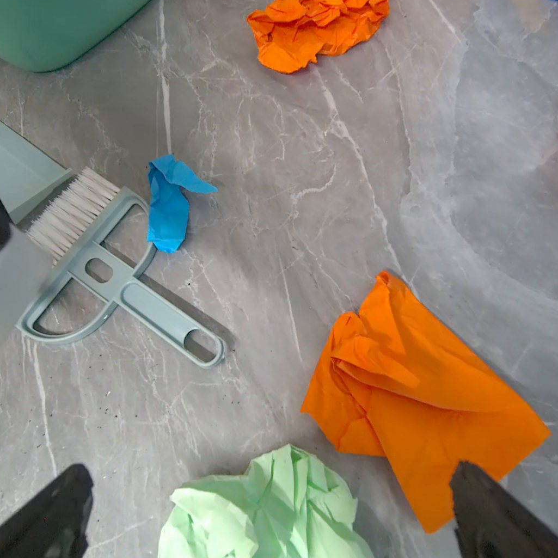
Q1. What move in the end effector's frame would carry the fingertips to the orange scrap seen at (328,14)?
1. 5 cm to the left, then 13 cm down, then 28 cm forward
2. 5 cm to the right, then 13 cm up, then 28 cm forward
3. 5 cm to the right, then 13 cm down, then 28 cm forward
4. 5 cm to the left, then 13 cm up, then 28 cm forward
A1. 2. 5 cm to the right, then 13 cm up, then 28 cm forward

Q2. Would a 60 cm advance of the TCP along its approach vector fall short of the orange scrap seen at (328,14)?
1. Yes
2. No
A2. 2. No

